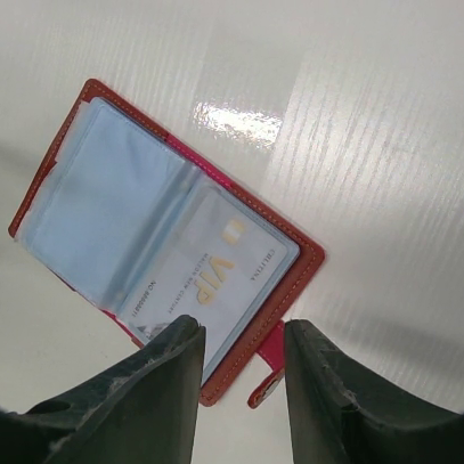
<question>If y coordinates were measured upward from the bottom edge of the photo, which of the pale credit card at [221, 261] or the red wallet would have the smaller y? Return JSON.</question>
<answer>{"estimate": "the red wallet"}</answer>
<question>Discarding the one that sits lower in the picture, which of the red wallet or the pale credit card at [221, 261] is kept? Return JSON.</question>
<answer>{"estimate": "the pale credit card"}</answer>
